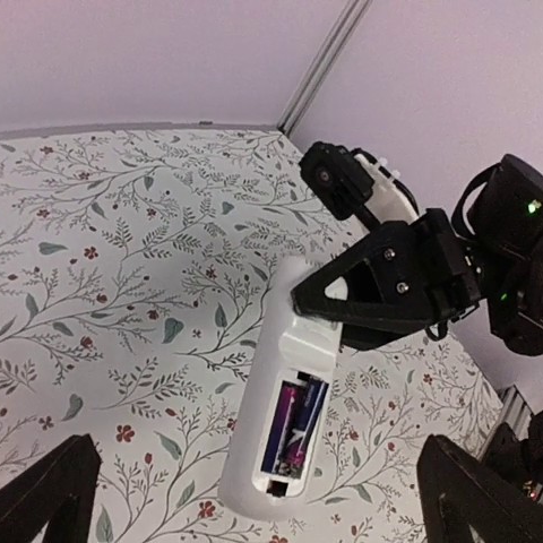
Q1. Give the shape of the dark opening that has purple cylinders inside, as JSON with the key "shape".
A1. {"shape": "rectangle"}

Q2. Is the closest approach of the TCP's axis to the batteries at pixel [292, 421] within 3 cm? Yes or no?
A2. no

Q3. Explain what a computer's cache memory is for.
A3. Cache memory keeps frequently used data close to the processor so it can be reached faster.

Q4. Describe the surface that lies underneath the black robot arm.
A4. Under the robot arm is a white surface patterned with leafy stems and small red flowers.

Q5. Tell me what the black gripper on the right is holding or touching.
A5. It is gripping the upper end of a long white device with an open compartment.

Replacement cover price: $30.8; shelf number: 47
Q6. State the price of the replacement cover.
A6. $30.8

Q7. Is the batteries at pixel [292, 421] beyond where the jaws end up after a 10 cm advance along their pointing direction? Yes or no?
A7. no

